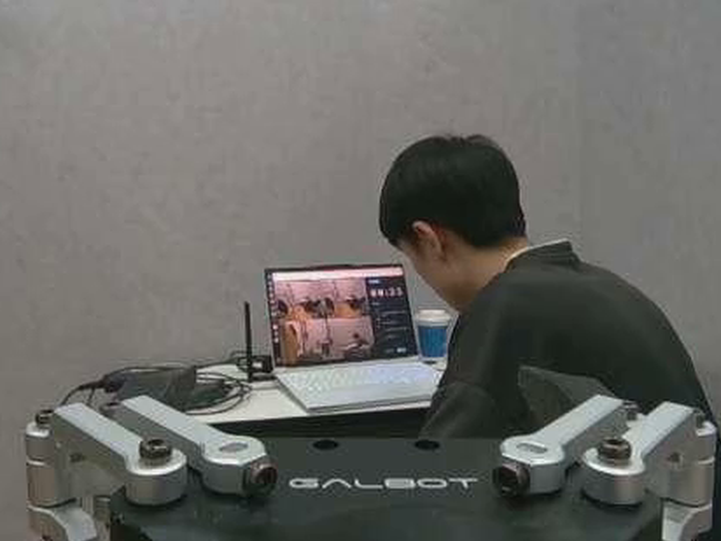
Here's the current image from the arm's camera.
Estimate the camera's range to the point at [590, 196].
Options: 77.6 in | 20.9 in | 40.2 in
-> 77.6 in
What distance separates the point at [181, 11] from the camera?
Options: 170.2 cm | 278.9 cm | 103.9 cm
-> 170.2 cm
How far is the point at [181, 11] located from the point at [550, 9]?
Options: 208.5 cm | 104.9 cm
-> 104.9 cm
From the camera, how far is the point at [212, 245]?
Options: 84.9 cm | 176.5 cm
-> 176.5 cm
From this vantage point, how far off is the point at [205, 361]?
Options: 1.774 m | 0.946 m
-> 1.774 m
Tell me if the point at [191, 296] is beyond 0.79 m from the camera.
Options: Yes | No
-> Yes
